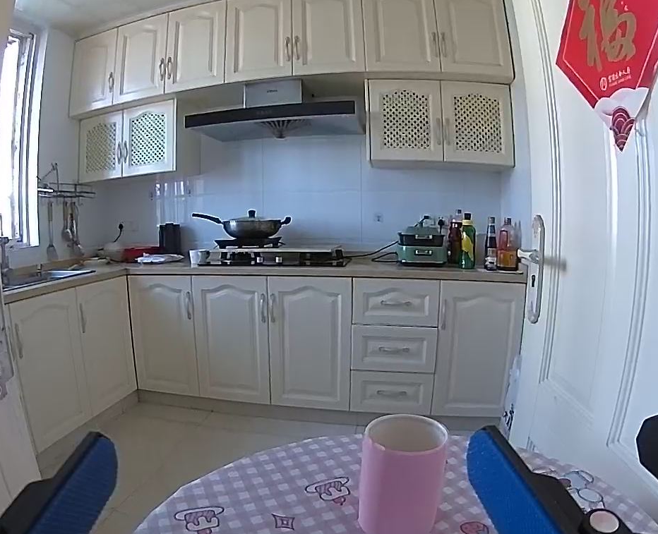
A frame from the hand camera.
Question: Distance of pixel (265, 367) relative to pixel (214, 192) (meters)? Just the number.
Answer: 1.16

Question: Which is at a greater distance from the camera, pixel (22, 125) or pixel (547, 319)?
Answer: pixel (22, 125)

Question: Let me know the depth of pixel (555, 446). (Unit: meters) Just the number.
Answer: 0.77

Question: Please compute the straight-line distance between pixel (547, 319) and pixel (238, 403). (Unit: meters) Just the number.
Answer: 1.70

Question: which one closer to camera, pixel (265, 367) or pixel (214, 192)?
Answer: pixel (265, 367)

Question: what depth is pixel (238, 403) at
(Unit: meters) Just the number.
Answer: 2.16

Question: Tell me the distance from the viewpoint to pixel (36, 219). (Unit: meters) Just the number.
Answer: 2.09

